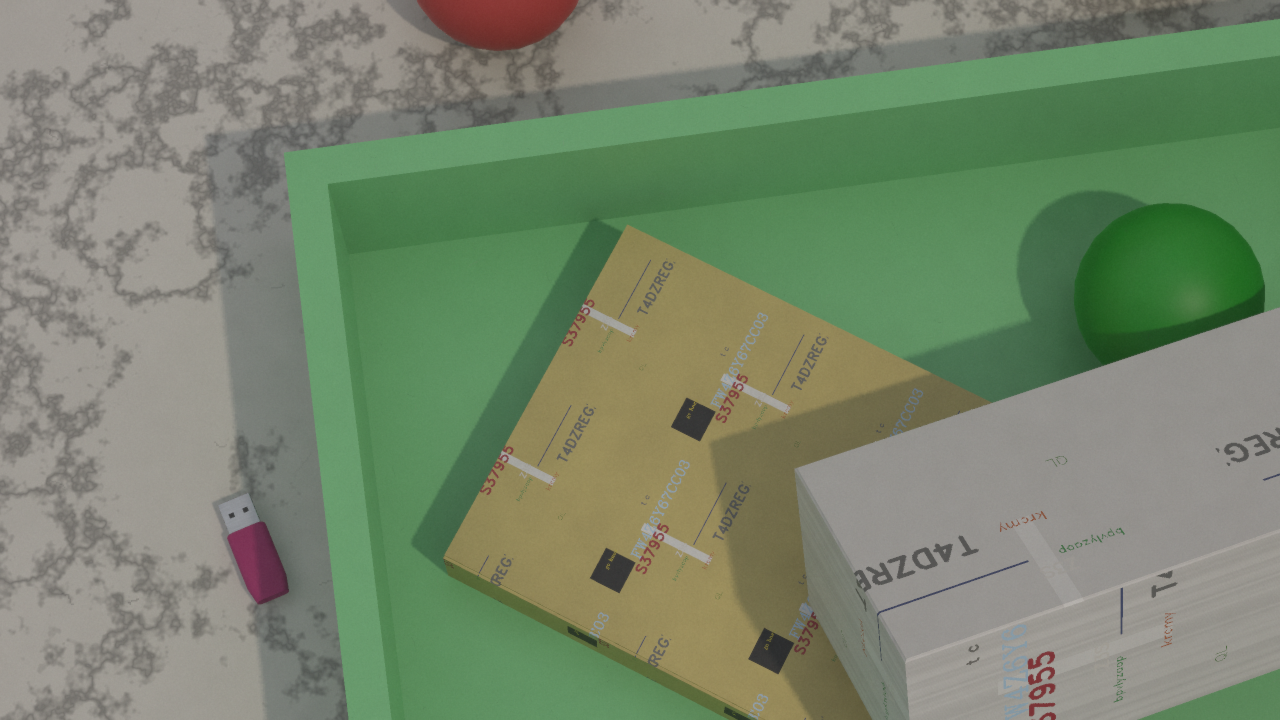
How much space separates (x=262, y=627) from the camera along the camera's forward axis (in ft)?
3.053

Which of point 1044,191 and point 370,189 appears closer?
point 370,189

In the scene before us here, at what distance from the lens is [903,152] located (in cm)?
95.3

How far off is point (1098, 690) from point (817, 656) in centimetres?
10.7

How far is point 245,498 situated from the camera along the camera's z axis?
93.8 cm

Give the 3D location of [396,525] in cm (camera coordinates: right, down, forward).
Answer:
(-8.7, 5.9, 93.9)

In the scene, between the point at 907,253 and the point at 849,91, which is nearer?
the point at 849,91

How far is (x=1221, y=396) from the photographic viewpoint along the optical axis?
0.857 meters

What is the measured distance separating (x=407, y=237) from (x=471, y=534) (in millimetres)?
121

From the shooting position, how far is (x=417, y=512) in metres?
0.940

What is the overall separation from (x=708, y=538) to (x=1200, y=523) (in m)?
0.177

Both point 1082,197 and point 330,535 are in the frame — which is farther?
point 1082,197

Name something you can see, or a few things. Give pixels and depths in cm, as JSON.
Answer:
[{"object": "USB stick", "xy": [254, 550], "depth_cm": 93.1}]

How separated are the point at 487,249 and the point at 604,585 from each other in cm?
14.3

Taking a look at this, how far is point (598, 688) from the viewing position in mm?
922

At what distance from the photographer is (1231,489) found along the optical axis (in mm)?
826

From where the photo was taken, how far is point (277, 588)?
928mm

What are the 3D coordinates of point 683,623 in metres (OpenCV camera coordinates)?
(0.015, 0.090, 0.900)
